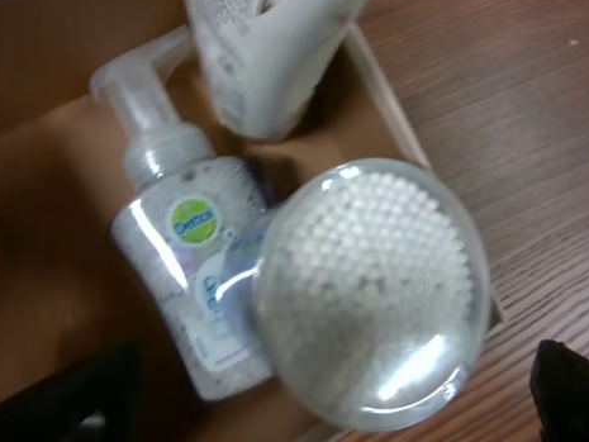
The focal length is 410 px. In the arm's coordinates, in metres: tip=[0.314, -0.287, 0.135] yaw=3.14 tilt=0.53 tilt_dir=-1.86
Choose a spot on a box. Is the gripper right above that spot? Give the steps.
Box: at (41, 296)
Where the gripper would land: (325, 340)
Offset right in the picture ≈ -0.133 m
Offset up in the picture ≈ -0.004 m
Picture right, in the arm's axes = (cos(yaw), sin(yaw)) = (cos(3.14), sin(3.14)) = (-1.000, 0.002)
Picture up, in the arm's axes = (-sin(yaw), cos(yaw)) = (-0.002, -1.000)
Move = offset right × picture right + offset up × picture up = -0.133 × (-1.000, 0.002) + (-0.004) × (-0.002, -1.000) = (0.133, 0.004) m
Target = tip + move = (0.314, -0.287) + (0.133, 0.004) = (0.447, -0.283) m
Distance to move = √(0.133² + 0.004²) = 0.133 m
Lined up (within 0.02 m)? 0.133 ≥ 0.02, so no
